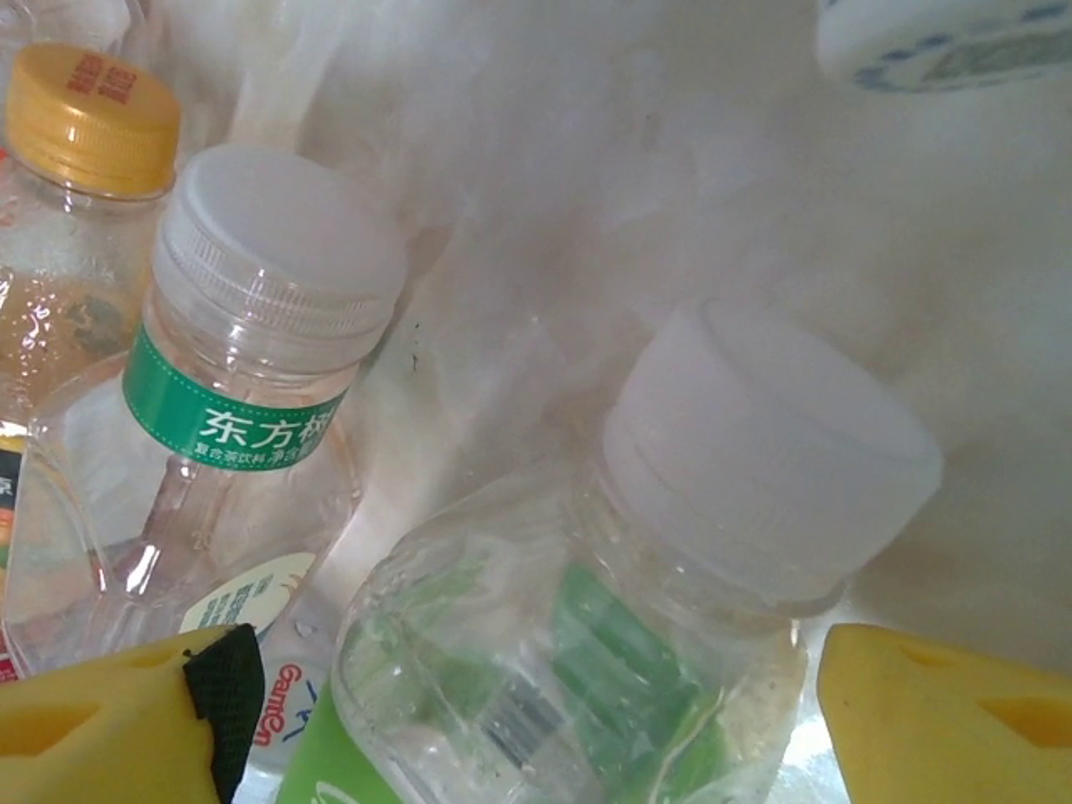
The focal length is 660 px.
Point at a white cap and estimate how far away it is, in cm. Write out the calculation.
Position in the image: (761, 453)
Endpoints: (639, 357), (879, 552)
Span in pixels = sqrt((879 - 639)^2 + (552 - 357)^2) = 309 px
Actual span ≈ 3.0 cm
Depth = focal length * actual span / span in pixels = 660 * 3.0 / 309 = 6.4 cm
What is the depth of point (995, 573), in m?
0.088
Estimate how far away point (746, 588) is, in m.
0.066
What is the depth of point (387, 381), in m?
0.152
